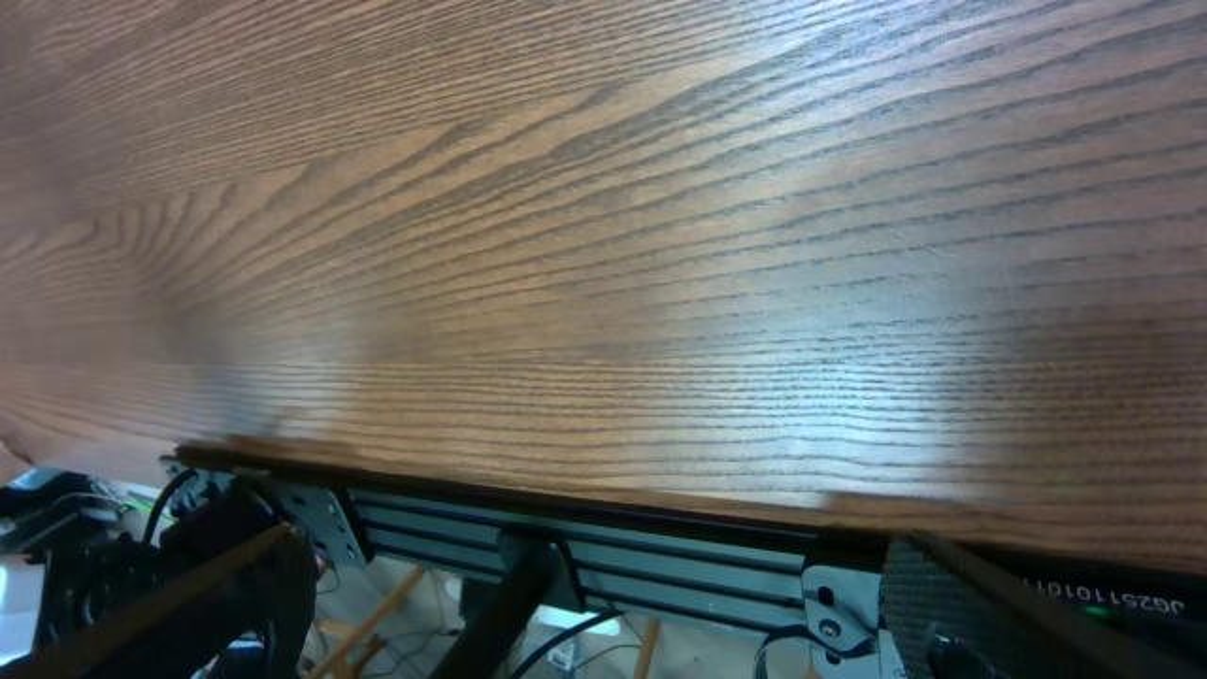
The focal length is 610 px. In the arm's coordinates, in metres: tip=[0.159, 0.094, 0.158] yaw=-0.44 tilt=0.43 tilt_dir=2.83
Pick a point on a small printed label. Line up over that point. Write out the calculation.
Small printed label: pixel (1172, 606)
Spot straight below the gripper: (789, 239)
Error right in the image ≈ 0.147 m
Error up in the image ≈ -0.104 m
Image right, in the arm's axes = (cos(yaw), sin(yaw)) = (cos(-0.44), sin(-0.44)) = (0.905, -0.426)
Image up, in the arm's axes = (-sin(yaw), cos(yaw)) = (0.426, 0.905)
Move = error right × image right + error up × image up = 0.147 × (0.905, -0.426) + (-0.104) × (0.426, 0.905) = (0.089, -0.157) m
Target = tip + move = (0.159, 0.094) + (0.089, -0.157) = (0.248, -0.063) m
Length of the move = √(0.089² + (-0.157)²) = 0.180 m
Lined up already (within 0.02 m)? 0.180 ≥ 0.02, so no
